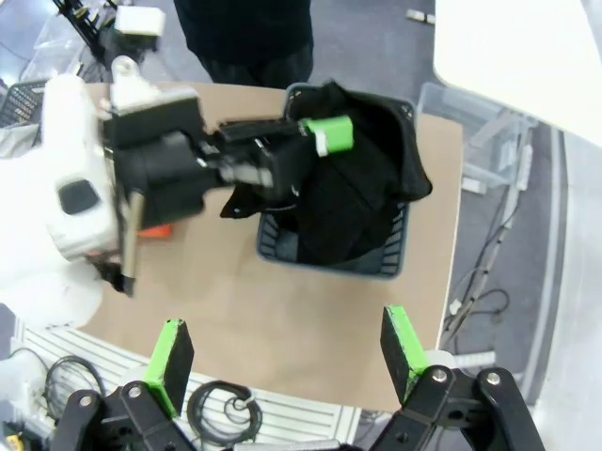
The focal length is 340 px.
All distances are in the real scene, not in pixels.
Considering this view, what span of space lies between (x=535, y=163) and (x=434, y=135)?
4.378ft

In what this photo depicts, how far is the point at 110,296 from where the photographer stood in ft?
2.086

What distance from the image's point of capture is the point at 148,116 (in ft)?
0.595

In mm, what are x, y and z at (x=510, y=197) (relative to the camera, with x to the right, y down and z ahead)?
(1043, -182, 1478)

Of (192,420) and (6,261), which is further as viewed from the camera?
(192,420)

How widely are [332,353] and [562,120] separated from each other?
2.568 feet

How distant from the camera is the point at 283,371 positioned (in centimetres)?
59.9

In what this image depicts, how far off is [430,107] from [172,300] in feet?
4.737

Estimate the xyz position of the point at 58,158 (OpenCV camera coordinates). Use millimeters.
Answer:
(-117, -37, 134)

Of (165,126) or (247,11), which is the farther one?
(247,11)

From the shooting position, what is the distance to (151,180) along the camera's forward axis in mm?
189

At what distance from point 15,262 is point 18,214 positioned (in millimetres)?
35

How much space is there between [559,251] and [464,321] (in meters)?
0.651

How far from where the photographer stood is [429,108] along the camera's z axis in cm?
150.1

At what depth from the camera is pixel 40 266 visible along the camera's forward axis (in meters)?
0.180

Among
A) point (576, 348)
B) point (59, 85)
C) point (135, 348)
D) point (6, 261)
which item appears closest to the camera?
point (59, 85)

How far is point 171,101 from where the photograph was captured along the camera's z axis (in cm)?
18.7

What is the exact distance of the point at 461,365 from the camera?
136.3cm

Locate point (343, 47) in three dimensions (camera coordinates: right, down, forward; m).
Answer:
(0.235, -1.018, 1.665)

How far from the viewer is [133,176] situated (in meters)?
0.182

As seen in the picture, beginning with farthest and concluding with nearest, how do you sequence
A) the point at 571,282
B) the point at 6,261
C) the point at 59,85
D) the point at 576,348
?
the point at 571,282 > the point at 576,348 > the point at 6,261 > the point at 59,85

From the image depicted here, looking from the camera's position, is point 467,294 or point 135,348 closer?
point 135,348

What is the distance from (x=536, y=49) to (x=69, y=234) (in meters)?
1.069
